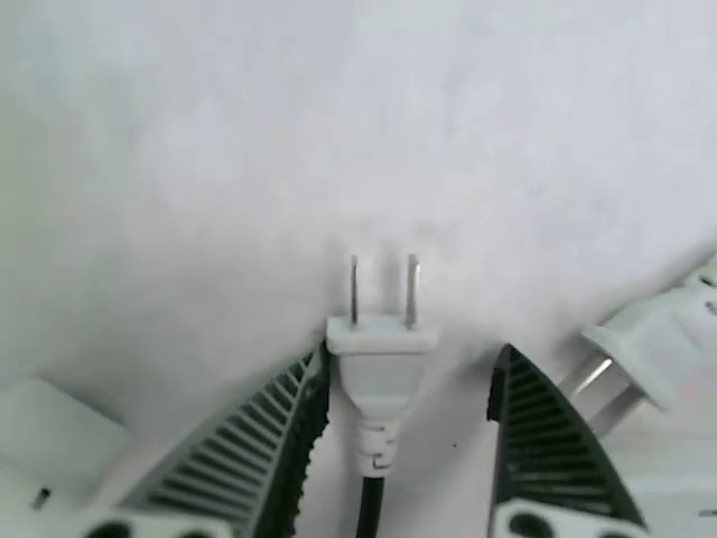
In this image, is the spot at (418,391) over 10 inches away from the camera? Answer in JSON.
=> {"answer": false}
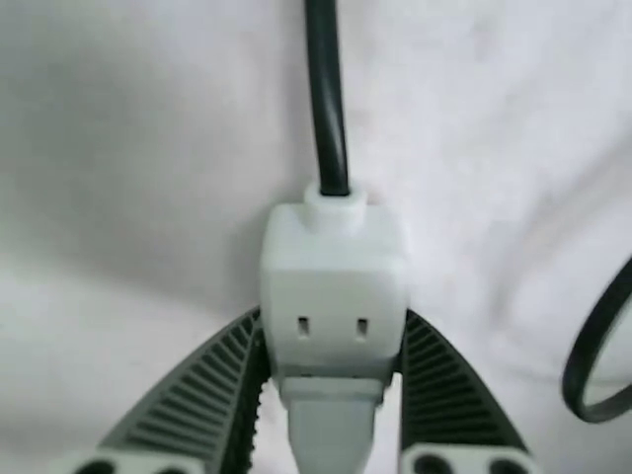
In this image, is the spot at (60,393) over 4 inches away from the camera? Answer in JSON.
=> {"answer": true}
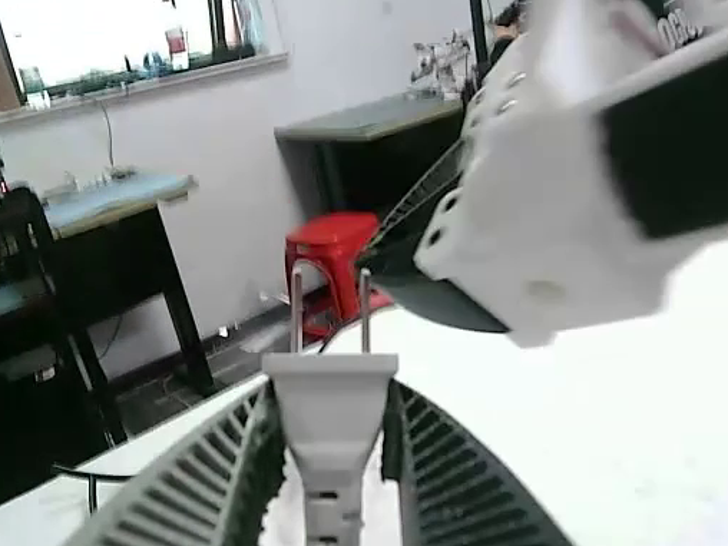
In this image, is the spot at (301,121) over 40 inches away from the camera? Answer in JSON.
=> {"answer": true}
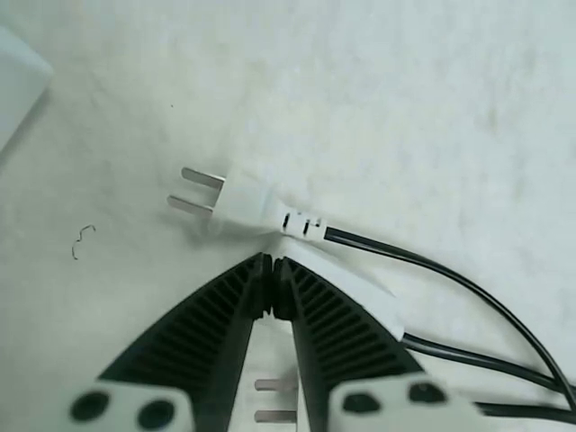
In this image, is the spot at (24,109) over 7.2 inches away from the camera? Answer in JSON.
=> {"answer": false}
